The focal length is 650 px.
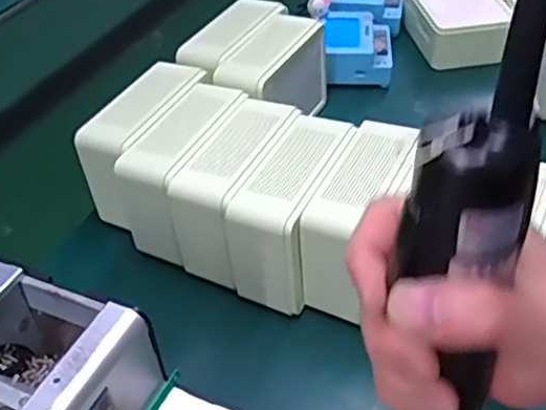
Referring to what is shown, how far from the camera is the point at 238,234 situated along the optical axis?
0.485 metres

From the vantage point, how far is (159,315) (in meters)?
0.566

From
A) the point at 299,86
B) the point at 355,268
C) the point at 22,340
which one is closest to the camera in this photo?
the point at 355,268

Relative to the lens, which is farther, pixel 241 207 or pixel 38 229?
pixel 38 229

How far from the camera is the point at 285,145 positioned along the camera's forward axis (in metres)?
0.521

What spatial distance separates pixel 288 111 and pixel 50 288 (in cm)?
26.3

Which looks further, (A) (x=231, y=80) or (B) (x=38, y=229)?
(B) (x=38, y=229)

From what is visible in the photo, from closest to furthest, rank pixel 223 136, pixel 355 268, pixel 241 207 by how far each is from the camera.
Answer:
1. pixel 355 268
2. pixel 241 207
3. pixel 223 136

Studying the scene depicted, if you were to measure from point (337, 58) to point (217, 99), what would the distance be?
217mm

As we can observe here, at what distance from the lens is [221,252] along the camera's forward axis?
0.513m

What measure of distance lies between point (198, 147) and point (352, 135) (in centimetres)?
12.4

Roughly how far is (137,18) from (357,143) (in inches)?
24.51

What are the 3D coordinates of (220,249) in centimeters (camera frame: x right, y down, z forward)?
(-4.1, 3.4, 51.2)

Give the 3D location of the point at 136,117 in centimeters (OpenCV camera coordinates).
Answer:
(-11.4, -7.3, 55.4)

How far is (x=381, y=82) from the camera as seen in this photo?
2.504 ft

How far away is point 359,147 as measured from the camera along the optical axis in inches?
20.50

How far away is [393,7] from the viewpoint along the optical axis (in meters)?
0.843

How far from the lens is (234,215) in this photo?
1.559 ft

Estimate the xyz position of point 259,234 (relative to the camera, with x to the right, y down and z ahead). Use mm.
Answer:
(-10, 21, 472)

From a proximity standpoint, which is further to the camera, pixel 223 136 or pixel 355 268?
pixel 223 136

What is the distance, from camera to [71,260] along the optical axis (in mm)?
593

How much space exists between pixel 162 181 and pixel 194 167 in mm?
27

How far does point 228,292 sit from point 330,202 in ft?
0.426
